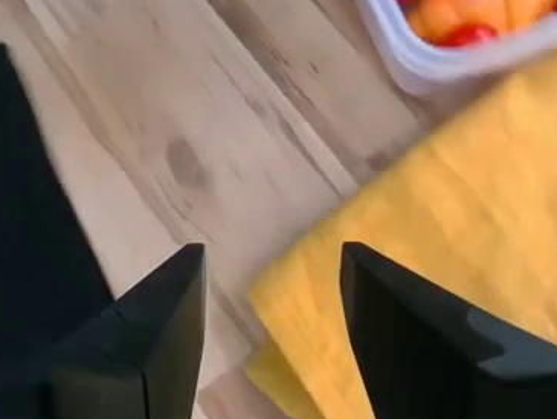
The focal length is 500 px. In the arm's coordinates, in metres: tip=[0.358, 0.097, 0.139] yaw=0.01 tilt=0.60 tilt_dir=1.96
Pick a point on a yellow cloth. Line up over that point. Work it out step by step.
Yellow cloth: pixel (539, 208)
Going straight down, the gripper lands at: (324, 269)
Offset right in the picture: about 0.098 m
Offset up in the picture: about 0.028 m
Picture right, in the arm's axes = (cos(yaw), sin(yaw)) = (cos(0.01), sin(0.01)) = (1.000, 0.010)
Picture up, in the arm's axes = (-sin(yaw), cos(yaw)) = (-0.010, 1.000)
Move = offset right * picture right + offset up * picture up = 0.098 * (1.000, 0.010) + 0.028 * (-0.010, 1.000) = (0.098, 0.029) m
Goal = tip + move = (0.358, 0.097) + (0.098, 0.029) = (0.456, 0.126) m
Length of the move = sqrt(0.098^2 + 0.029^2) = 0.102 m
Lined up before the move (within 0.02 m)? 0.102 >= 0.02, so no
